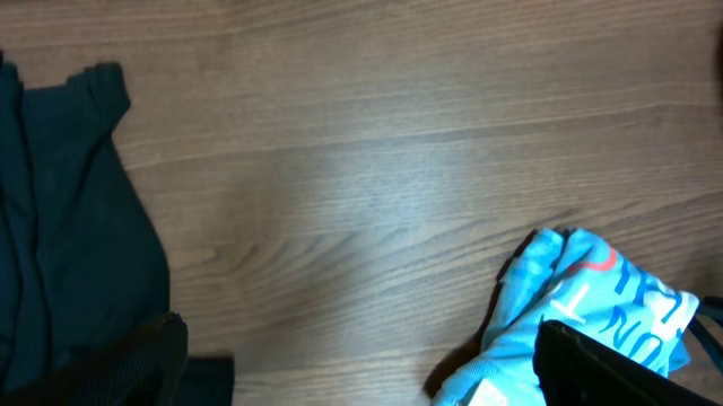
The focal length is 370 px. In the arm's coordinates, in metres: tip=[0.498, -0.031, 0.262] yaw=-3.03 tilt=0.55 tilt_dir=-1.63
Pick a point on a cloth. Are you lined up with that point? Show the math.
Cloth: at (573, 283)
Where the gripper would land: (334, 260)
Gap right in the picture ≈ 0.215 m
Gap up in the picture ≈ -0.017 m
Picture right, in the arm's axes = (cos(yaw), sin(yaw)) = (cos(-3.03), sin(-3.03)) = (-0.994, -0.111)
Picture up, in the arm's axes = (-sin(yaw), cos(yaw)) = (0.111, -0.994)
Move = gap right · picture right + gap up · picture up = 0.215 · (-0.994, -0.111) + (-0.017) · (0.111, -0.994) = (-0.216, -0.007) m
Goal = tip + move = (0.498, -0.031) + (-0.216, -0.007) = (0.282, -0.038) m
Length of the move = √((-0.216)² + (-0.007)²) = 0.216 m
Lined up (within 0.02 m)? 0.216 ≥ 0.02, so no
